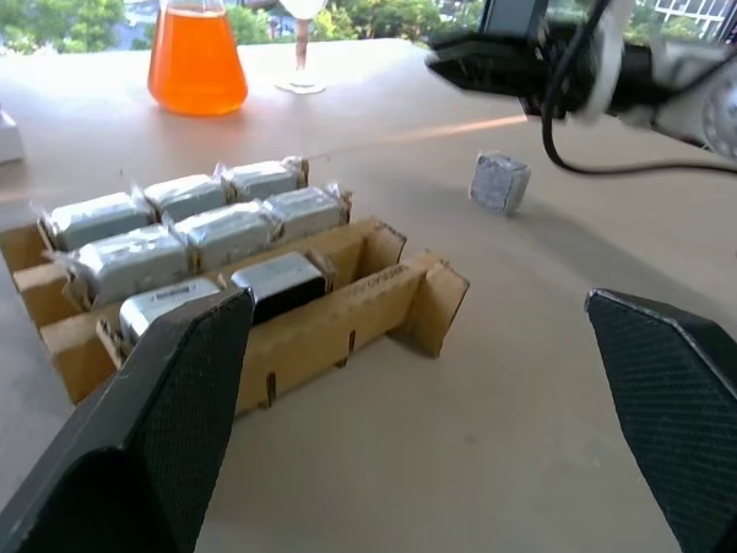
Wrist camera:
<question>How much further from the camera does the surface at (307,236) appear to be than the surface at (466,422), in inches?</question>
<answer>1.7</answer>
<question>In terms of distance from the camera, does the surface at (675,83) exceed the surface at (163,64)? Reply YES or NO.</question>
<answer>NO</answer>
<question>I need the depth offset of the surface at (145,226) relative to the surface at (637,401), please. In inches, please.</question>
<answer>6.1</answer>
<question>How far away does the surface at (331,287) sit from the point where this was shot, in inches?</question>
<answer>8.8</answer>
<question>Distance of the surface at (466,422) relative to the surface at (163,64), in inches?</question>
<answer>16.2</answer>
